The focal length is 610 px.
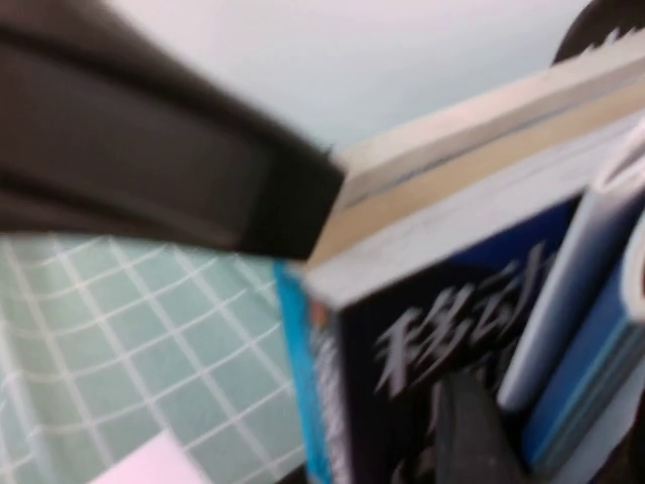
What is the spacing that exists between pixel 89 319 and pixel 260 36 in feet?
0.930

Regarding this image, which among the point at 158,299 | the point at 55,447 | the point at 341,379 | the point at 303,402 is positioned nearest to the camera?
the point at 341,379

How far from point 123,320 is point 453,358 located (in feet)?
1.230

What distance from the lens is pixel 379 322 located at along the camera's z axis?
137mm

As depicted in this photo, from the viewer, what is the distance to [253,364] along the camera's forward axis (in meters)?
0.440

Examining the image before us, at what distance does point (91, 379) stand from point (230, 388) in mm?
100

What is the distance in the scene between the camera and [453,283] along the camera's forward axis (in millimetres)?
139

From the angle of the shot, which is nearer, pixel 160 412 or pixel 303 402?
pixel 303 402

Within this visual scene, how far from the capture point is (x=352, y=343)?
0.454 ft

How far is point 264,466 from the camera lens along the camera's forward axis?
0.378m

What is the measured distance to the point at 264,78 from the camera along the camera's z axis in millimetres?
571

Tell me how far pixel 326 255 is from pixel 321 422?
64 mm

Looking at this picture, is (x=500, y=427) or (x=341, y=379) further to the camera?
(x=341, y=379)

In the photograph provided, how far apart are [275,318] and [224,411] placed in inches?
3.52

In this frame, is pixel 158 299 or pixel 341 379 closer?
pixel 341 379

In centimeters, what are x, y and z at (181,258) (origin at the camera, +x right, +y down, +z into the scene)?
(-11.6, 0.7, 53.3)

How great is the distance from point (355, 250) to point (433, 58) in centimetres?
39.4

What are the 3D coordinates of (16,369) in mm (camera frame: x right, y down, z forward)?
(-199, 80, 411)

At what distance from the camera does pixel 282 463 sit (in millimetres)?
378

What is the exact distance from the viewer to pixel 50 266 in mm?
535

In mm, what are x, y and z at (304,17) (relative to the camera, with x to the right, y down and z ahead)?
(-9, -197, 518)

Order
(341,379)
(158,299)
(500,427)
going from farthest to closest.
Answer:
1. (158,299)
2. (341,379)
3. (500,427)

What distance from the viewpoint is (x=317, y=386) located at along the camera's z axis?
168 millimetres
